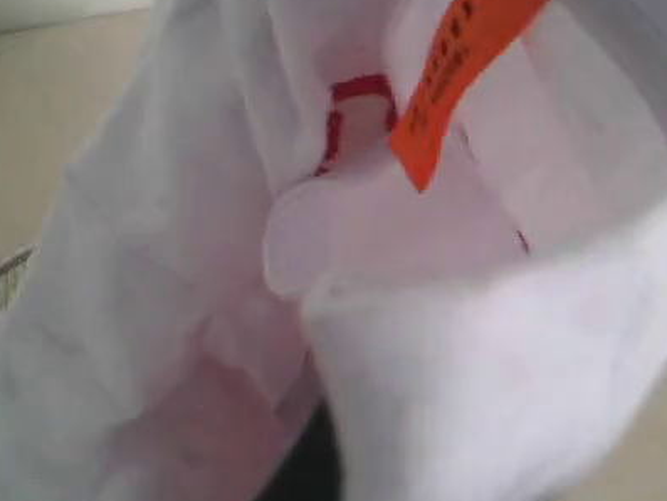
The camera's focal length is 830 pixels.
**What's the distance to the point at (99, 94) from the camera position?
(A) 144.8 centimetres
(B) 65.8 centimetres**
B

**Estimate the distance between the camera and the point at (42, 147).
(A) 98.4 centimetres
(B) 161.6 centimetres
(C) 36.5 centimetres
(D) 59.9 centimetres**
D

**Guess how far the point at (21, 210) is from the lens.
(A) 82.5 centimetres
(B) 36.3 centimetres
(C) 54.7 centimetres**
C

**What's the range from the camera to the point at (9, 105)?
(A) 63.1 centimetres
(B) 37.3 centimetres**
A

